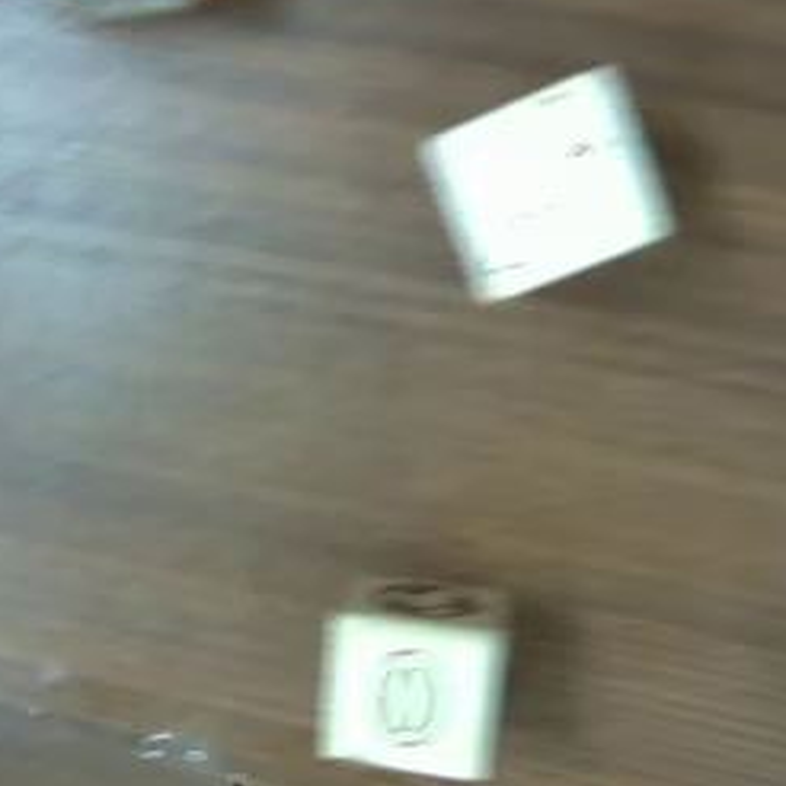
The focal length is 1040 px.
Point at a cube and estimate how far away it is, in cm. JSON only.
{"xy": [547, 186], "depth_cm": 17.4}
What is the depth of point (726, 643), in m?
0.215
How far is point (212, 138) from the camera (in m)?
0.211
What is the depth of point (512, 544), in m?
0.218
